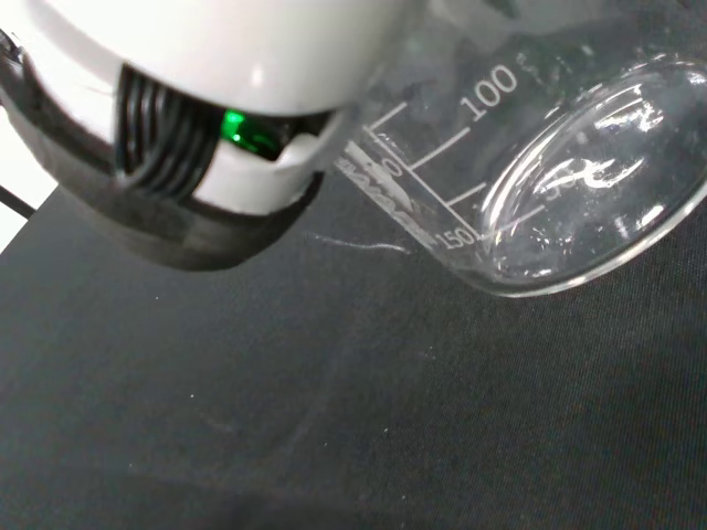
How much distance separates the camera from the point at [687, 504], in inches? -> Close to 5.1 inches.
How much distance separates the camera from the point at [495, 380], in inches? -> Close to 6.9 inches.
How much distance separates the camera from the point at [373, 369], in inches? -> Close to 8.2 inches.
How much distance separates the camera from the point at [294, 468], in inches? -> Close to 7.9 inches.
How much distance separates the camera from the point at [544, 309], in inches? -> Close to 7.2 inches.
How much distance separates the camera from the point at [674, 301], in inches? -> Close to 6.3 inches.
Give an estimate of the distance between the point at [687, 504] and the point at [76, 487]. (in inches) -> Looks like 8.9 inches.
